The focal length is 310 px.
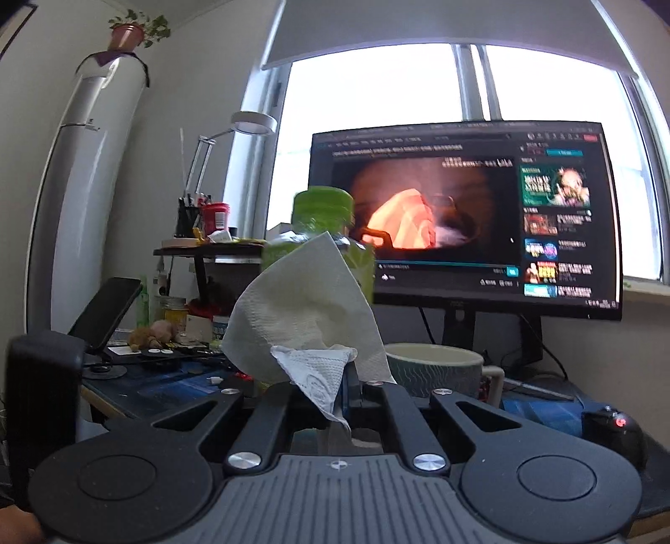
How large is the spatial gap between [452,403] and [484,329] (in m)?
0.557

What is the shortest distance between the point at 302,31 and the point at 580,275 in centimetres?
116.4

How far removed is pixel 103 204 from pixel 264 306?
3.705ft

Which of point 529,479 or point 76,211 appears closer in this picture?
point 529,479

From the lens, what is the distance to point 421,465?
0.176 ft

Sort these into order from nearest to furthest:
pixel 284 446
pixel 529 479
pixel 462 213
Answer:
pixel 529 479, pixel 284 446, pixel 462 213

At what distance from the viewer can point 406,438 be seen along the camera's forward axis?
6.4cm

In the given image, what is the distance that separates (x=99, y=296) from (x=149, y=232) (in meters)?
0.665

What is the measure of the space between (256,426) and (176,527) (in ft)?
0.120

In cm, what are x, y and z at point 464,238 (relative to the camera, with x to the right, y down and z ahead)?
(21.0, -9.6, 47.8)

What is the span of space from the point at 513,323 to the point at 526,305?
0.148 metres

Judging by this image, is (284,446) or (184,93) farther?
(184,93)

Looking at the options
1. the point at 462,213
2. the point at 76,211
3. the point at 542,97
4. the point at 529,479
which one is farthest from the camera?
the point at 76,211

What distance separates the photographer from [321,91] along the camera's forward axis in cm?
91.4

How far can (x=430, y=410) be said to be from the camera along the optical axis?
0.274ft

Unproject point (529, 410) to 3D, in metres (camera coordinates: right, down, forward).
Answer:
(0.253, 0.149, 0.334)

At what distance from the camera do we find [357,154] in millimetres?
554

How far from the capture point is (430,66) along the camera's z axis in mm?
774

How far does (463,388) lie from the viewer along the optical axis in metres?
0.192

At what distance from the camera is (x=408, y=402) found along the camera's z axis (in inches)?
3.29

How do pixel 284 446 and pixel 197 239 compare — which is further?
pixel 197 239

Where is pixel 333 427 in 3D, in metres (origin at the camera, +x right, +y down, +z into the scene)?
(-0.001, 0.041, 0.091)

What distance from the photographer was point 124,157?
0.987m
